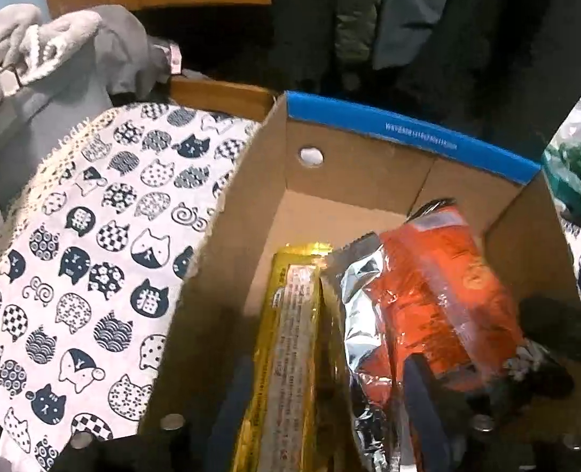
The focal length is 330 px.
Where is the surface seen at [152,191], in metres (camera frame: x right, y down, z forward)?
(-0.147, -0.049, 0.327)

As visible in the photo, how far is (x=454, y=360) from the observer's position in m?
0.124

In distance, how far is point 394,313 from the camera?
0.149 metres

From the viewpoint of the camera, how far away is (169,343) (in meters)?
0.127

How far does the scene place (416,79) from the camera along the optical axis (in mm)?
493

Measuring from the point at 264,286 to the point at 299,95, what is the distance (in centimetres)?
15.6

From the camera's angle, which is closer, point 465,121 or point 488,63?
point 488,63

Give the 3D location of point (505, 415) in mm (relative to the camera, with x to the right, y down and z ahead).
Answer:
(92, 76, 103)

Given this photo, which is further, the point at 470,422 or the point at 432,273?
the point at 432,273

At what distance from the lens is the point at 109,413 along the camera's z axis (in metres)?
0.207

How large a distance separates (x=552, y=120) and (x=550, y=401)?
15.64 inches

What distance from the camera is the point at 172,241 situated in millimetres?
299

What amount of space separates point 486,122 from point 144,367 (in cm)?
53.9

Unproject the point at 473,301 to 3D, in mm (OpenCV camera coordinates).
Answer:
(83, 29, 131)

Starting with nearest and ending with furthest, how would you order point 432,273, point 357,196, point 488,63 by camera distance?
point 432,273 < point 357,196 < point 488,63

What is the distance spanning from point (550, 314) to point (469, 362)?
49 millimetres

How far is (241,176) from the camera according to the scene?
195 mm

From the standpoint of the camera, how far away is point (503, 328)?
0.119m

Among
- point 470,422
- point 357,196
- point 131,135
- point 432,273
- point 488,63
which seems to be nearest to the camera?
point 470,422

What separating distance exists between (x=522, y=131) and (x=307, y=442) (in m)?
0.466

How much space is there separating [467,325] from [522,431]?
0.127m

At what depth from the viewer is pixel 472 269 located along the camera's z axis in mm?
140
